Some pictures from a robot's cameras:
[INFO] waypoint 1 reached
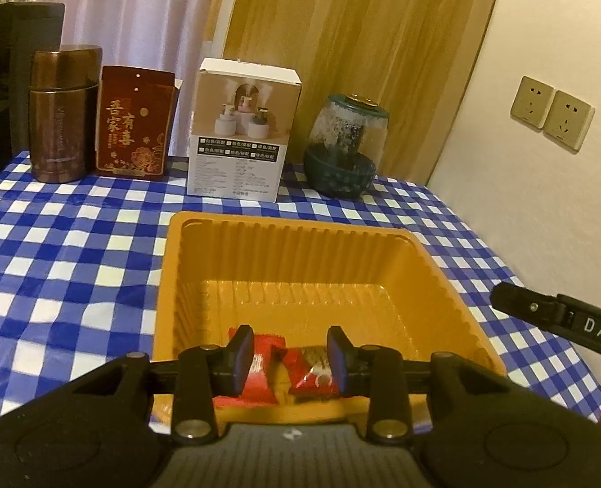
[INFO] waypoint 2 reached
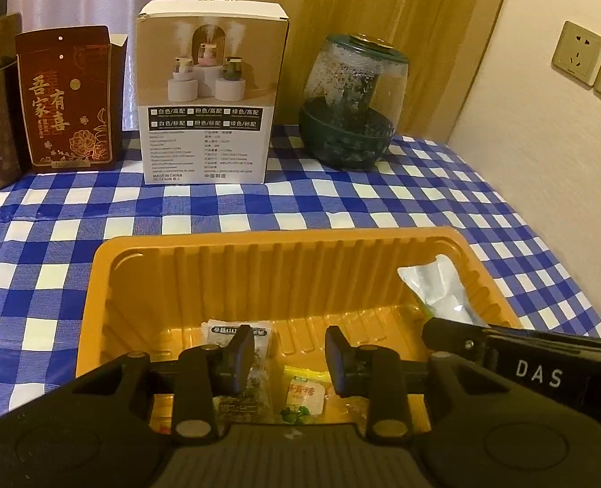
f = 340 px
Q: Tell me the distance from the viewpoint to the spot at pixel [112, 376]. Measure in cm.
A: 7 cm
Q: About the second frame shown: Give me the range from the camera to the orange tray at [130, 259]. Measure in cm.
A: 19 cm
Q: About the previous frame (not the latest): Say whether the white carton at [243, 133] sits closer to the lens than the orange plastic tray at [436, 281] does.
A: no
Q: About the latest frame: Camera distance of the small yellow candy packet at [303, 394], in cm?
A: 20 cm
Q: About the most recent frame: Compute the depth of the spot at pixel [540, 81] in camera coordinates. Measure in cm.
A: 39 cm
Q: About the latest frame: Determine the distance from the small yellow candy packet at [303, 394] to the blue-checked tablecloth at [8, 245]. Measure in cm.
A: 29 cm
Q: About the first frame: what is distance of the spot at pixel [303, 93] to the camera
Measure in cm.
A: 56 cm
